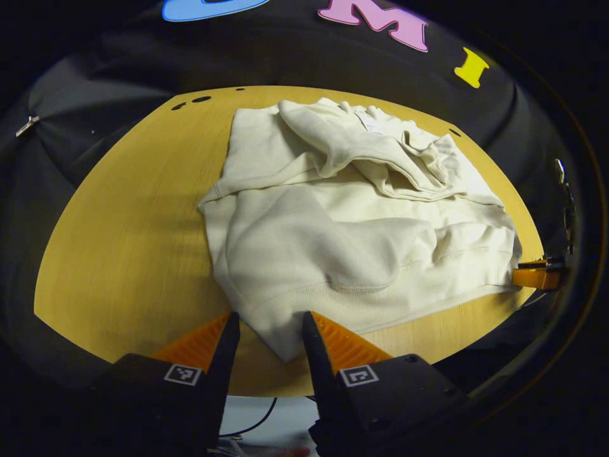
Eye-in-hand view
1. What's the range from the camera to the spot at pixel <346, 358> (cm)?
7.9
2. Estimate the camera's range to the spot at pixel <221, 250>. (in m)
0.154
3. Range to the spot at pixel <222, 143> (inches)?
10.2
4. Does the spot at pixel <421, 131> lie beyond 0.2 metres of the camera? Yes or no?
yes
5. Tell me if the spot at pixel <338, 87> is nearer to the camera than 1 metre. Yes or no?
yes
